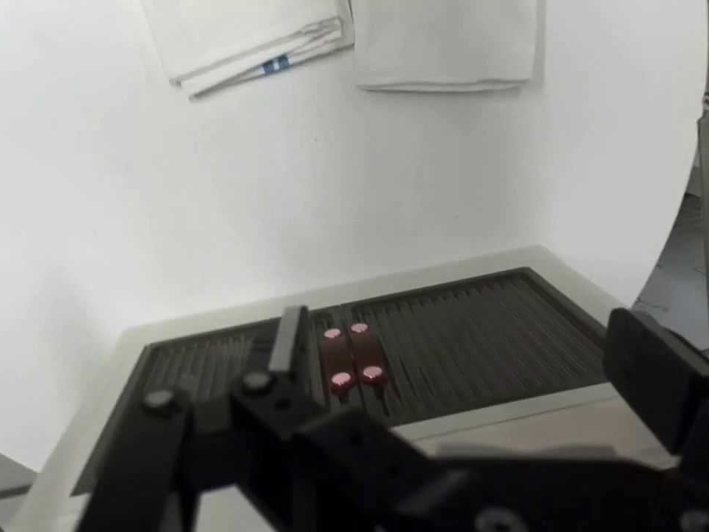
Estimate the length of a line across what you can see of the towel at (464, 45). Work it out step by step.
Physical size: about 16.3 cm
Opposite edges: (355, 45), (535, 45)
Size in pixels = 535 - 355 = 180 px
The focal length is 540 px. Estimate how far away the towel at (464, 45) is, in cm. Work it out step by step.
Distance = focal length * physical size / size in pixels = 540 * 16.3 / 180 = 48.9 cm
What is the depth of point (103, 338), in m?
0.57
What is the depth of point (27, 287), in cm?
54.7
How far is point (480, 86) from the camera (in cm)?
50.0
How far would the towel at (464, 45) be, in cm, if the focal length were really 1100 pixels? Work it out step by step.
Distance = focal length * physical size / size in pixels = 1100 * 16.3 / 180 = 99.6 cm
